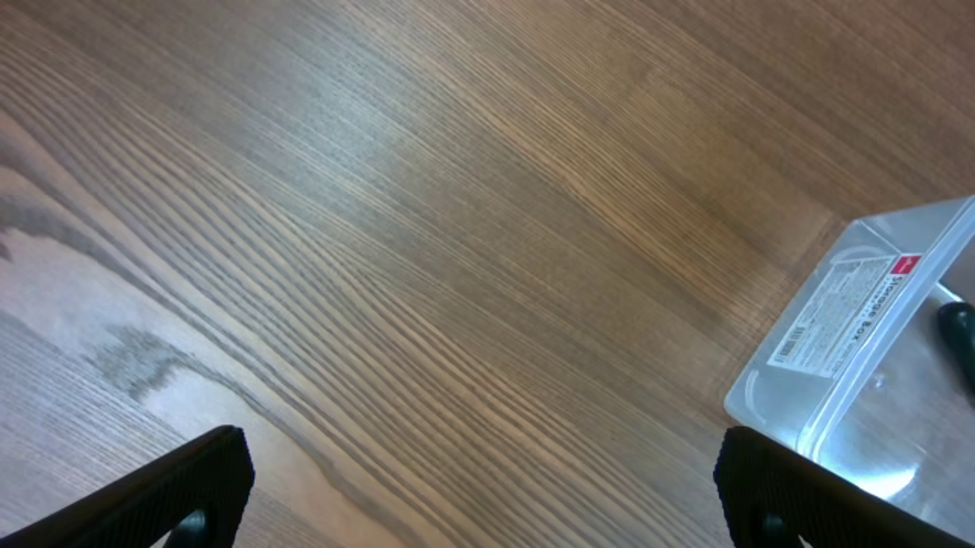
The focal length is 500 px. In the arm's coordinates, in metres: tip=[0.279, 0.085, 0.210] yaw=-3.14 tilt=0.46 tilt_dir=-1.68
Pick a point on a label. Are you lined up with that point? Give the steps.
Label: at (858, 289)
Where the gripper would land: (464, 327)
Error right in the image ≈ 0.214 m
Error up in the image ≈ 0.029 m
Image right, in the arm's axes = (cos(yaw), sin(yaw)) = (cos(-3.14), sin(-3.14)) = (-1.000, -0.002)
Image up, in the arm's axes = (-sin(yaw), cos(yaw)) = (0.002, -1.000)
Move = error right * image right + error up * image up = 0.214 * (-1.000, -0.002) + 0.029 * (0.002, -1.000) = (-0.214, -0.029) m
Goal = tip + move = (0.279, 0.085) + (-0.214, -0.029) = (0.065, 0.056) m
Distance to move = sqrt((-0.214)^2 + (-0.029)^2) = 0.216 m
Lined up (within 0.02 m)? 0.216 >= 0.02, so no
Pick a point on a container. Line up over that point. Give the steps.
Container: at (850, 388)
Where the gripper would land: (464, 327)
Error right in the image ≈ 0.170 m
Error up in the image ≈ -0.014 m
Image right, in the arm's axes = (cos(yaw), sin(yaw)) = (cos(-3.14), sin(-3.14)) = (-1.000, -0.002)
Image up, in the arm's axes = (-sin(yaw), cos(yaw)) = (0.002, -1.000)
Move = error right * image right + error up * image up = 0.170 * (-1.000, -0.002) + (-0.014) * (0.002, -1.000) = (-0.170, 0.014) m
Goal = tip + move = (0.279, 0.085) + (-0.170, 0.014) = (0.109, 0.099) m
Distance to move = sqrt((-0.170)^2 + 0.014^2) = 0.171 m
Lined up before moving (within 0.02 m)? 0.171 >= 0.02, so no
